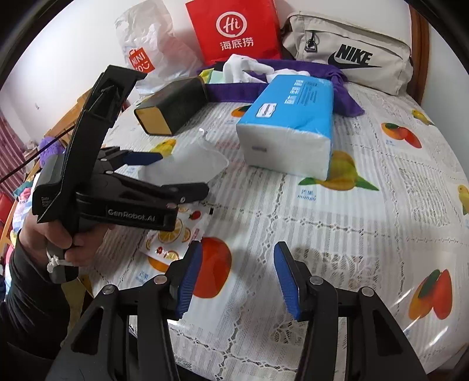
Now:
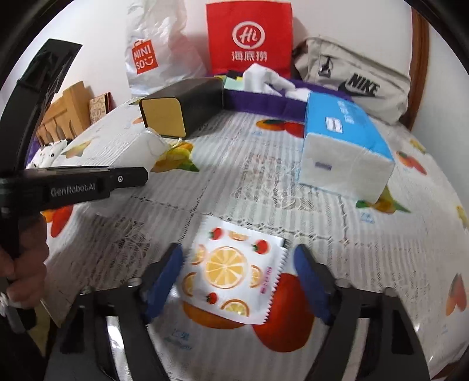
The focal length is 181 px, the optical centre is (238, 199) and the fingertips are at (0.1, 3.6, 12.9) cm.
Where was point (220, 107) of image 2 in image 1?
[204, 101]
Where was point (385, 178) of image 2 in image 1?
[323, 154]
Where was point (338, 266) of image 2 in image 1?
[261, 237]
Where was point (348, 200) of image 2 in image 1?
[293, 178]
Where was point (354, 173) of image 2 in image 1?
[289, 152]
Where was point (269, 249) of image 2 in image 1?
[200, 217]
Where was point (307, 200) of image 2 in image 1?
[247, 180]
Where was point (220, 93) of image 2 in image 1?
[201, 90]
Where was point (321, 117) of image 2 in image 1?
[261, 103]
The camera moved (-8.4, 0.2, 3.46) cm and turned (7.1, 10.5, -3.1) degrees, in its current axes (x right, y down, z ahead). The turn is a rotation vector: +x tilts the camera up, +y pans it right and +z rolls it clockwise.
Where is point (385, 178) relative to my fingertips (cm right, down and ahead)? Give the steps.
Same point in image 1: (323, 154)
Lens distortion: too large to triangulate
Estimated depth ≈ 12.3 cm
Right of the camera ≈ 13.3 cm
Down from the camera ≈ -1.9 cm
Offset = (right, down, depth) - fingertips = (13.3, -1.9, 12.3) - (0.1, 3.6, 12.9) = (13.2, -5.5, -0.6) cm
If I closed now, would that point be between the fingertips? no
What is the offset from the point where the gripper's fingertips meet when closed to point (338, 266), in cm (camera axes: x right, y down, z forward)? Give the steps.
Same point in image 1: (261, 237)
Lens distortion: too large to triangulate
Estimated depth ≈ 11.0 cm
Right of the camera ≈ 7.2 cm
Down from the camera ≈ 4.9 cm
Offset = (right, down, depth) - fingertips = (7.2, 4.9, 11.0) - (0.1, 3.6, 12.9) = (7.1, 1.3, -1.9) cm
If I closed now, would that point be between the fingertips? no
